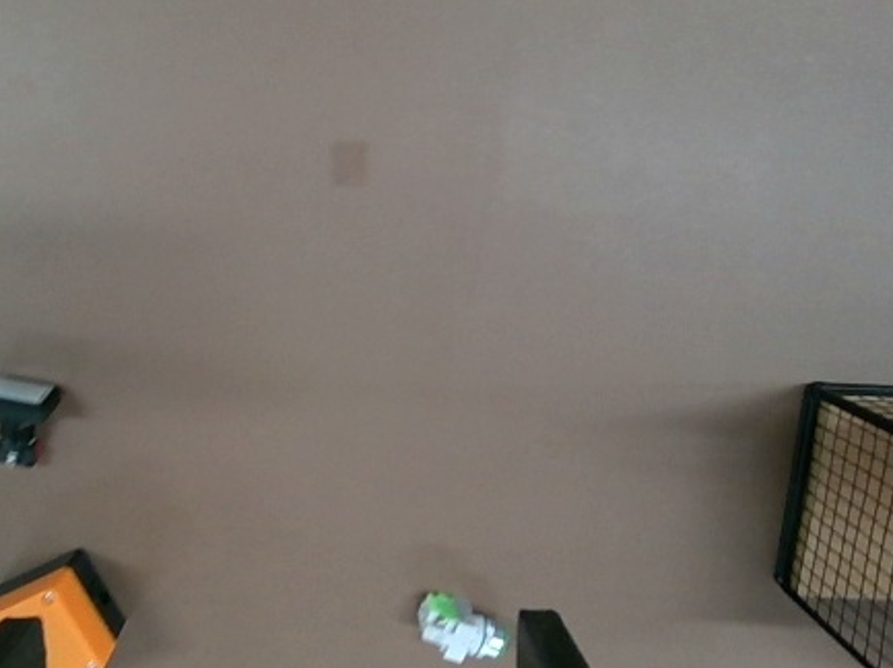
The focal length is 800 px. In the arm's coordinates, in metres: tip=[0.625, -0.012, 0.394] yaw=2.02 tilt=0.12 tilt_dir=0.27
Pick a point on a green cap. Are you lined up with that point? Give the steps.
Green cap: pixel (462, 629)
Where the gripper would land: (334, 300)
Offset right in the image ~ 0.088 m
Offset up in the image ~ -0.231 m
Image right, in the arm's axes = (cos(yaw), sin(yaw)) = (cos(2.02), sin(2.02)) = (-0.434, 0.901)
Image up, in the arm's axes = (-sin(yaw), cos(yaw)) = (-0.901, -0.434)
Move = offset right * image right + offset up * image up = 0.088 * (-0.434, 0.901) + (-0.231) * (-0.901, -0.434) = (0.170, 0.180) m
New position = tip + move = (0.625, -0.012) + (0.170, 0.180) = (0.795, 0.168) m
Distance to move = sqrt(0.170**2 + 0.180**2) = 0.248 m
Lined up (within 0.02 m)? 0.248 >= 0.02, so no
